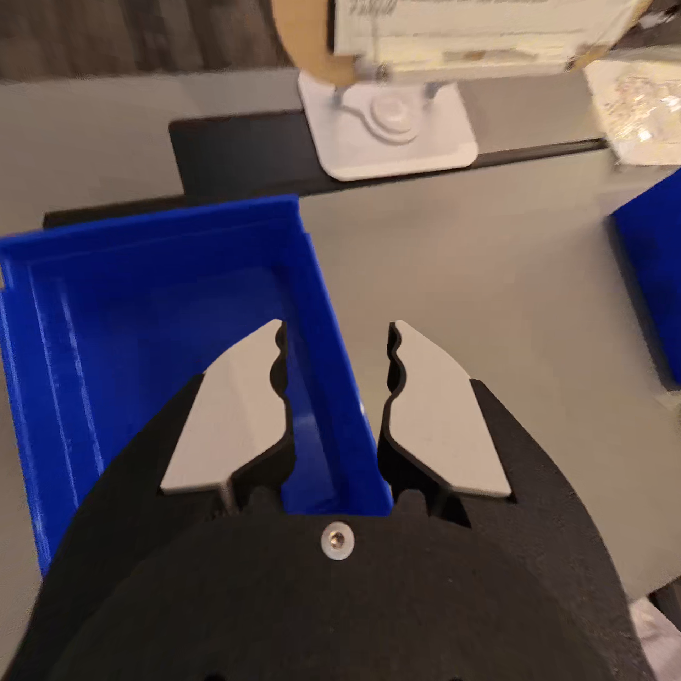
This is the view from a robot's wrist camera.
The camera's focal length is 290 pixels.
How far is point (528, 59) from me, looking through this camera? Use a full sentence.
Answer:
Point (528, 59) lies at roughly 25.0 cm from the camera.
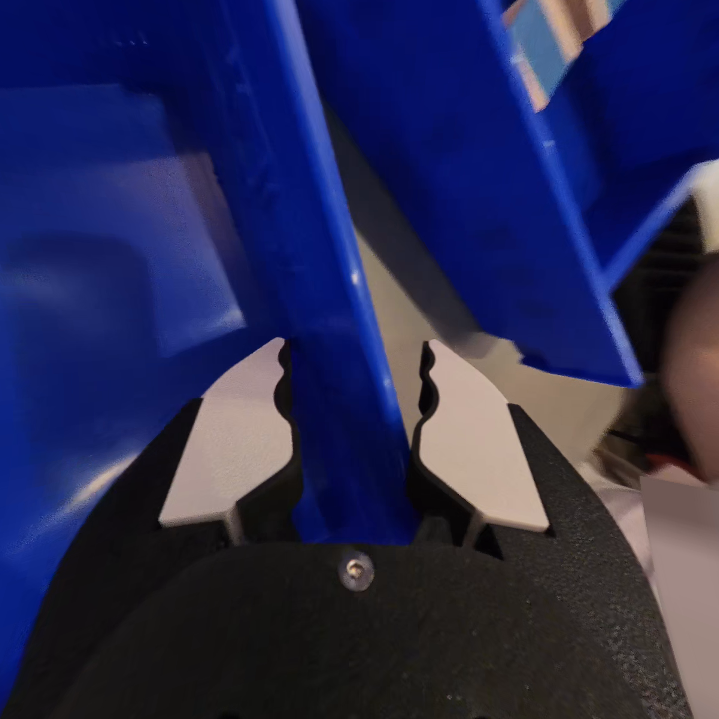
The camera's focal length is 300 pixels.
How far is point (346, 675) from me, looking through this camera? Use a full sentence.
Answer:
Point (346, 675) lies at roughly 3.9 cm from the camera.
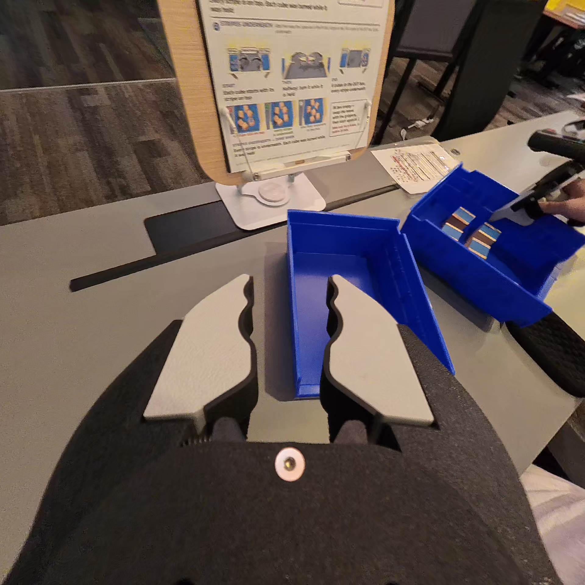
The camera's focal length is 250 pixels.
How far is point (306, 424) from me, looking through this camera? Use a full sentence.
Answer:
Point (306, 424) lies at roughly 35.8 cm from the camera.
